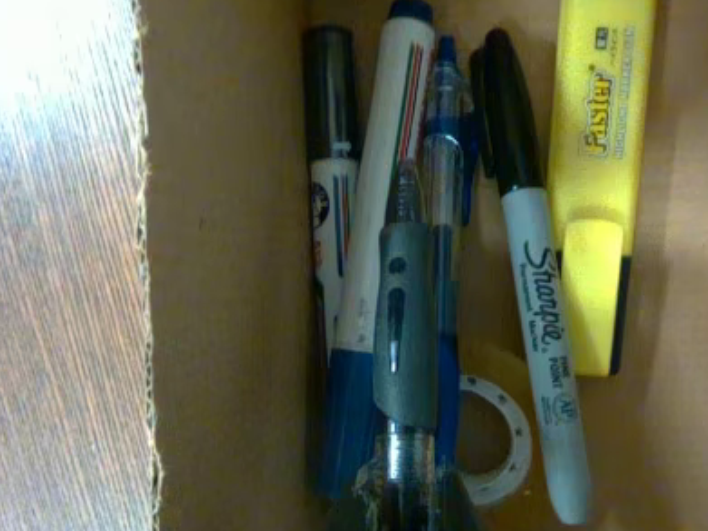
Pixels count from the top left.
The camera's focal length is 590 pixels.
the spot at pixel (134, 477) camera depth (mm): 198
depth of the spot at pixel (420, 423) (mm): 85
extra camera distance the spot at pixel (165, 122) compared to the spot at pixel (451, 510) (mm): 24
depth reading for the spot at pixel (524, 167) (mm): 160
